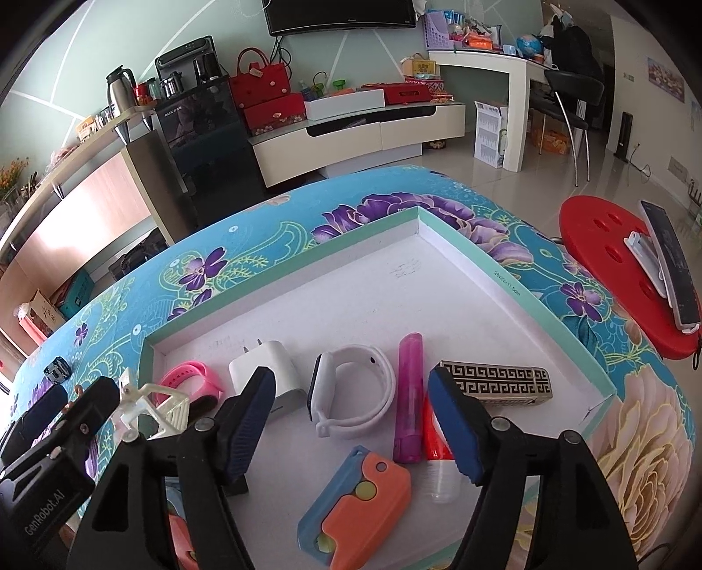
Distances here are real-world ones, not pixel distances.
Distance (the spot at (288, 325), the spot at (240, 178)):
110.0 centimeters
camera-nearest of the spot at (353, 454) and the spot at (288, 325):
the spot at (353, 454)
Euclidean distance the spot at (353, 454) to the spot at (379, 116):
147.2 centimeters
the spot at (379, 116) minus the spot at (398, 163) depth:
-24.8 centimeters
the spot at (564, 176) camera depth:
125.4 centimeters
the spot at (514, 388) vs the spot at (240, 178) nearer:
the spot at (514, 388)
